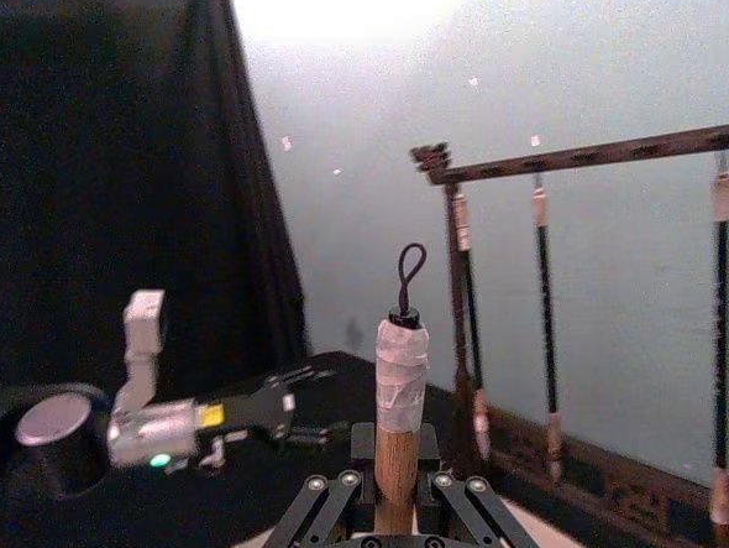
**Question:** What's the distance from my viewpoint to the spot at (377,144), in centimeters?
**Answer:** 78 centimeters.

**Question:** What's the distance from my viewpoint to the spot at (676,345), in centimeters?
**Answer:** 47 centimeters.

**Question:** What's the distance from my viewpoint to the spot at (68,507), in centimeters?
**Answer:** 61 centimeters.

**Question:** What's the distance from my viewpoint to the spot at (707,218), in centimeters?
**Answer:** 42 centimeters.

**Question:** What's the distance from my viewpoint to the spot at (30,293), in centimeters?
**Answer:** 87 centimeters.

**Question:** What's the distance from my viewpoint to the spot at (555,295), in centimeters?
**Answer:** 57 centimeters.

